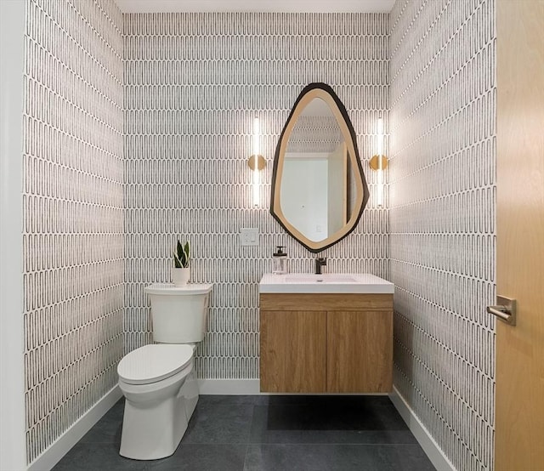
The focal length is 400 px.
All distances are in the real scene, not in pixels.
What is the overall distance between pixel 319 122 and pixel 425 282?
1.29 meters

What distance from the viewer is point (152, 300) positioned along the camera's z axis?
2523 mm

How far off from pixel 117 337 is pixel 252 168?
146 cm

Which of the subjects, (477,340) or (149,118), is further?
(149,118)

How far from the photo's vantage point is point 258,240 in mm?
2756

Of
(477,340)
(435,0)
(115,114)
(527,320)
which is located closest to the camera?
(527,320)

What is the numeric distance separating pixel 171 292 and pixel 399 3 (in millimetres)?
2298

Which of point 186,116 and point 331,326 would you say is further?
point 186,116

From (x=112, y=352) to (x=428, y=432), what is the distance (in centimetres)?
194

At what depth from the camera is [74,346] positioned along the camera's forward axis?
2.10 metres

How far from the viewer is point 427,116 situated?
205cm

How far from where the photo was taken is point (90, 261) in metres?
2.29

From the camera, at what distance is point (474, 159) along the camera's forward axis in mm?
1557

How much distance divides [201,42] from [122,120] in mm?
762

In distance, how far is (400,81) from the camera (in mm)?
2492

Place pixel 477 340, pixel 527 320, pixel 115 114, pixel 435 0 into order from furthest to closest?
pixel 115 114 → pixel 435 0 → pixel 477 340 → pixel 527 320

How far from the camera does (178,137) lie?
9.05 feet

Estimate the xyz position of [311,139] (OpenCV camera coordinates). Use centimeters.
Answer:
(27, -65, 273)

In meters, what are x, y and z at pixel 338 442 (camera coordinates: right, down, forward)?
(0.36, 1.10, 2.13)

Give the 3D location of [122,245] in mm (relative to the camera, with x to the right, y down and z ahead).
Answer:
(-1030, 67, 2764)

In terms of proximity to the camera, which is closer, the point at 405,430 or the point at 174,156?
the point at 405,430

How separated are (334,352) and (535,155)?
1.48 metres

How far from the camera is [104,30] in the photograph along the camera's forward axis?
247 centimetres
